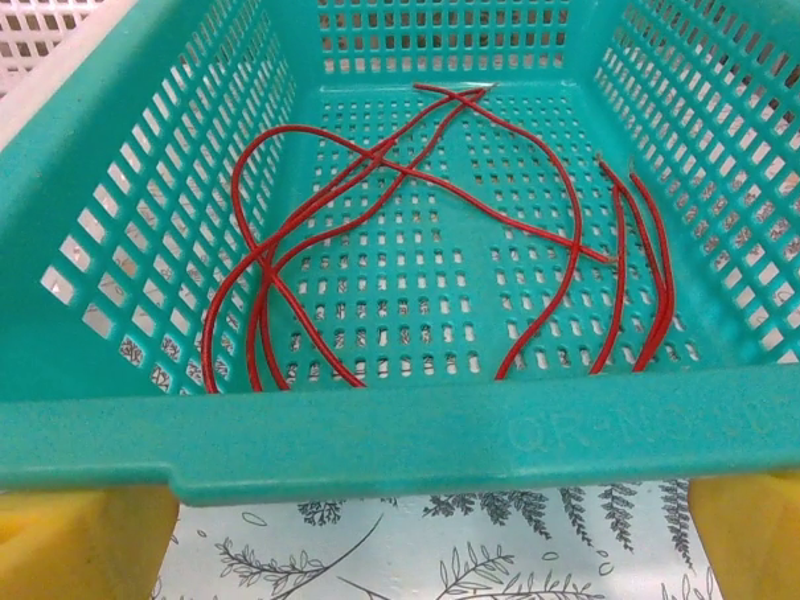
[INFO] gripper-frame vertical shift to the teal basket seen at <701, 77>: Up: 57 millimetres
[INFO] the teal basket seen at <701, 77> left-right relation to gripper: Right
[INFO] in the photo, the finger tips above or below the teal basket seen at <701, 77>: Below
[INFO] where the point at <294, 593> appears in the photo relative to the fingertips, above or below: Below
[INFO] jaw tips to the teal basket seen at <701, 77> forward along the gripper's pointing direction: 196 millimetres
